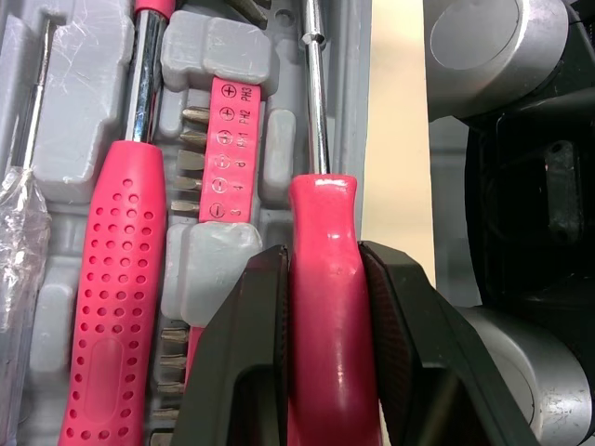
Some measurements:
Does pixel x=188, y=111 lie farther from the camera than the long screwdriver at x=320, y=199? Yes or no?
yes
